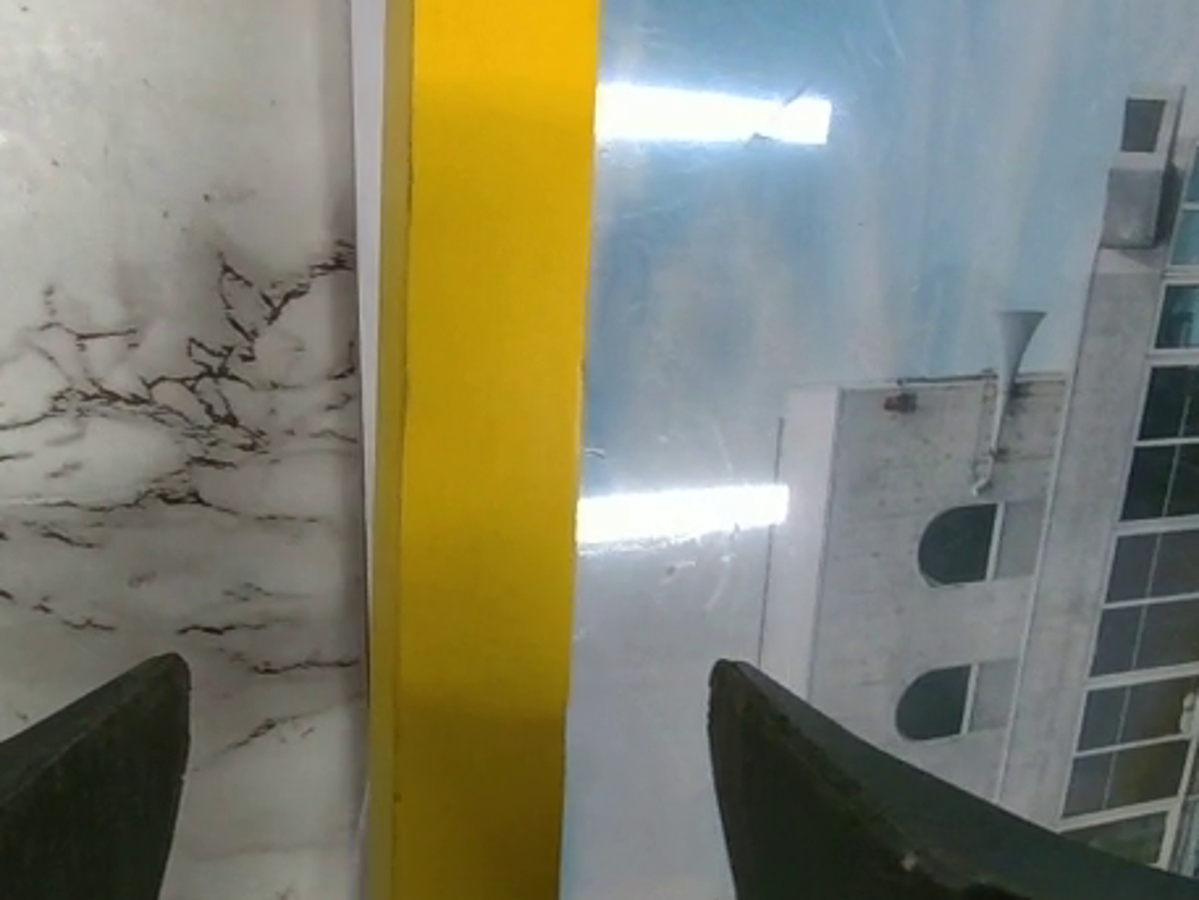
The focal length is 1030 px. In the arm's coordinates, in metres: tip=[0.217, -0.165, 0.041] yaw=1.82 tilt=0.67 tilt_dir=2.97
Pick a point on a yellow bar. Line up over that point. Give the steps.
Yellow bar: at (494, 1)
Where the gripper would land: (447, 683)
Gap right in the image ≈ 0.004 m
Gap up in the image ≈ 0.088 m
Image right, in the arm's axes = (cos(yaw), sin(yaw)) = (cos(1.82), sin(1.82)) = (-0.247, 0.969)
Image up, in the arm's axes = (-sin(yaw), cos(yaw)) = (-0.969, -0.247)
Move = gap right * image right + gap up * image up = 0.004 * (-0.247, 0.969) + 0.088 * (-0.969, -0.247) = (-0.086, -0.018) m
Goal = tip + move = (0.217, -0.165) + (-0.086, -0.018) = (0.131, -0.183) m
Distance to move = sqrt((-0.086)^2 + (-0.018)^2) = 0.088 m
Lined up before moving (within 0.02 m)? 0.088 >= 0.02, so no
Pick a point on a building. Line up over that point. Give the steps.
Building: at (1058, 607)
Where the gripper would land: (447, 683)
Gap right in the image ≈ 0.141 m
Gap up in the image ≈ -0.011 m, after correcting for the viewing angle (in raw pixels, the point is above the landing spot)
Image right, in the arm's axes = (cos(yaw), sin(yaw)) = (cos(1.82), sin(1.82)) = (-0.247, 0.969)
Image up, in the arm's axes = (-sin(yaw), cos(yaw)) = (-0.969, -0.247)
Move = gap right * image right + gap up * image up = 0.141 * (-0.247, 0.969) + (-0.011) * (-0.969, -0.247) = (-0.024, 0.139) m
Goal = tip + move = (0.217, -0.165) + (-0.024, 0.139) = (0.193, -0.026) m
Distance to move = sqrt((-0.024)^2 + 0.139^2) = 0.141 m
Lined up before moving (within 0.02 m)? 0.141 >= 0.02, so no
